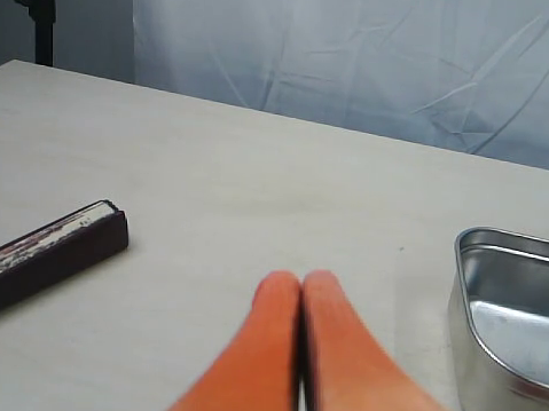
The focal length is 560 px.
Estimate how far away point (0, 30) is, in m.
0.98
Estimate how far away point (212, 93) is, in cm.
81.2
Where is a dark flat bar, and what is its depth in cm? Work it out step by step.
Position in the image: (21, 266)
Endpoints: (9, 243), (34, 293)
Size in the image = sqrt((34 - 9)^2 + (293 - 243)^2) = 56 px
Physical size: about 3.8 cm
Distance = focal length * physical size / size in the image = 560 * 3.8 / 56 = 38.0 cm
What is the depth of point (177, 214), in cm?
49.0
